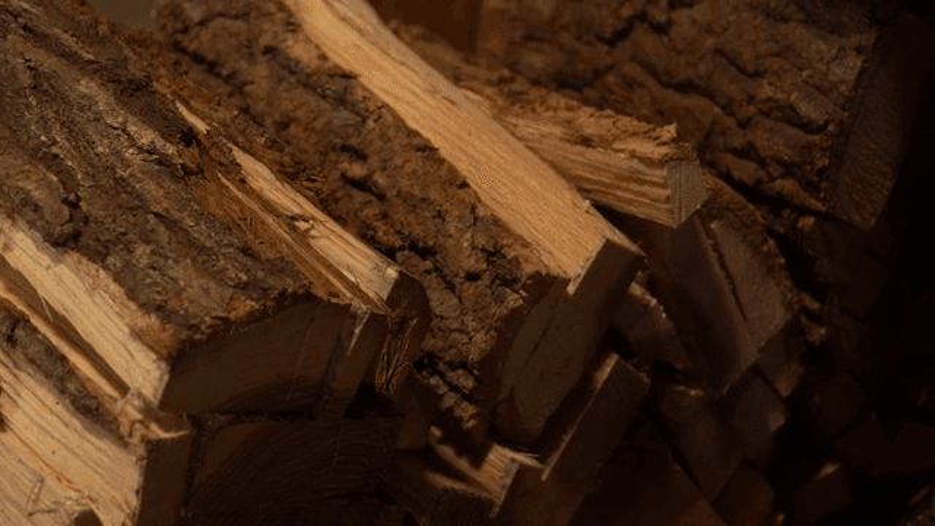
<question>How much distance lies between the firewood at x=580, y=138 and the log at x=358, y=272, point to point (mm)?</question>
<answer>241 millimeters</answer>
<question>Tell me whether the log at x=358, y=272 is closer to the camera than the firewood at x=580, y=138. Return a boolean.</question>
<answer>true</answer>
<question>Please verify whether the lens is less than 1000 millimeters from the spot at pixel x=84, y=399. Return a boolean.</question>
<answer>true</answer>
